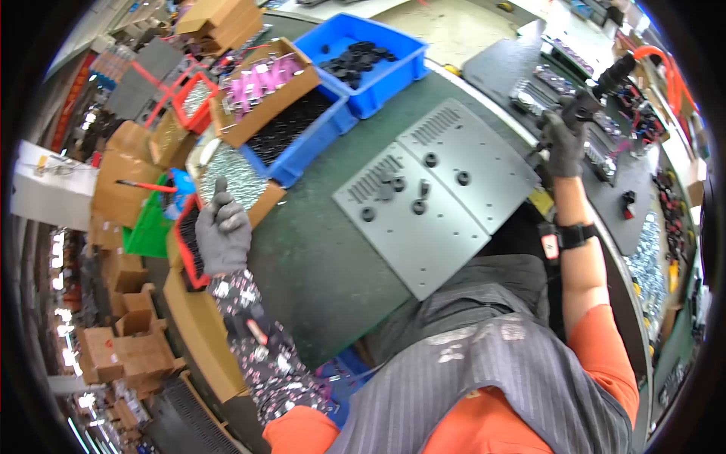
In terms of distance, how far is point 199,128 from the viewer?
47.4cm

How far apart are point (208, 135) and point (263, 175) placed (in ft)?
1.114

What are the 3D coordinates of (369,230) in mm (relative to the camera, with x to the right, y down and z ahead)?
(7, -6, 371)

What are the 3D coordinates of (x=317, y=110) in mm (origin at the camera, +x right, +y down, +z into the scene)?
(-97, -251, 419)

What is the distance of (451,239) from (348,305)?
200 millimetres

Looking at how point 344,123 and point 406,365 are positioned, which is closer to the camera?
point 406,365

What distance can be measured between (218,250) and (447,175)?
1.203 feet

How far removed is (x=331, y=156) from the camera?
43.1cm

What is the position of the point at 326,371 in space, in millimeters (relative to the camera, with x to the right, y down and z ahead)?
(-132, 479, 700)

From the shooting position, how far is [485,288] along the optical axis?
425 millimetres

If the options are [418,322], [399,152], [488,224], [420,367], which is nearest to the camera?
[420,367]

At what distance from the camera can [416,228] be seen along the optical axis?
1.169 ft

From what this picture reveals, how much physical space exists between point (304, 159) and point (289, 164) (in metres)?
0.042

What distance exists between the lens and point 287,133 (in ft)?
1.395

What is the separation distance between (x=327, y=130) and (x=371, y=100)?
0.102 m

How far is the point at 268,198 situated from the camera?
1.401 ft

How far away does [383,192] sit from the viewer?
0.375 metres

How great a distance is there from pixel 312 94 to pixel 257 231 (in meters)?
0.310

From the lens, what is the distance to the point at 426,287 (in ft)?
1.128

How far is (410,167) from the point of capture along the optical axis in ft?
1.218

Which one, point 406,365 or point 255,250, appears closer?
point 406,365

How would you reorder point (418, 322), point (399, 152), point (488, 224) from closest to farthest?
1. point (488, 224)
2. point (399, 152)
3. point (418, 322)

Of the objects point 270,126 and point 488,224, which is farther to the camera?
point 270,126
